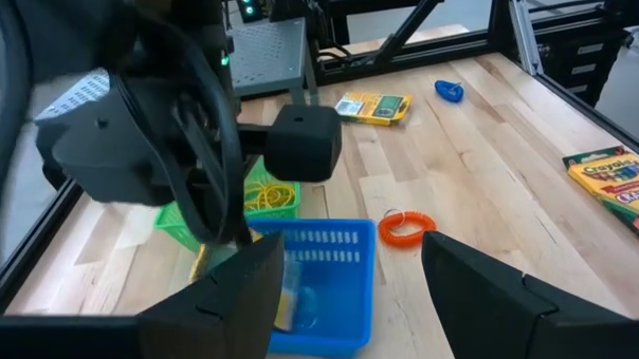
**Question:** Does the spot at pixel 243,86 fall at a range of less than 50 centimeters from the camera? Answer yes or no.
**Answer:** yes

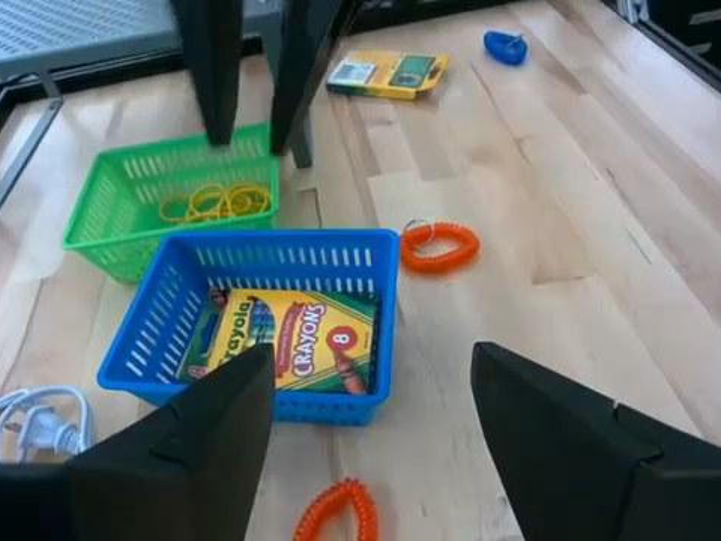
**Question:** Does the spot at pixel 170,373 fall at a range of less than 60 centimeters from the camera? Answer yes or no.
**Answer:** yes

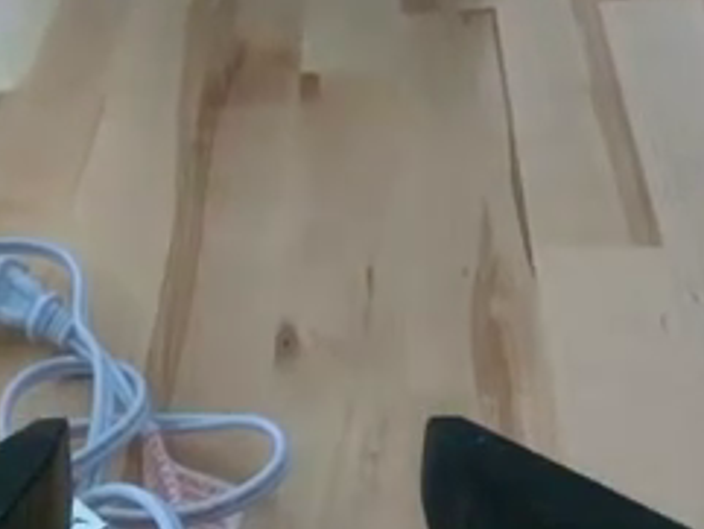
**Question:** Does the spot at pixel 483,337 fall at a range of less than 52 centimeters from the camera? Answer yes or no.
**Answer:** yes

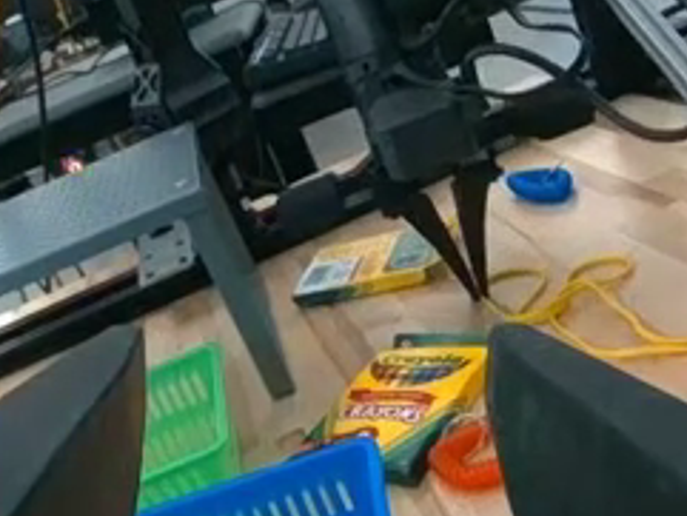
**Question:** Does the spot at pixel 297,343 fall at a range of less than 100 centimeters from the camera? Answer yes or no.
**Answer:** yes

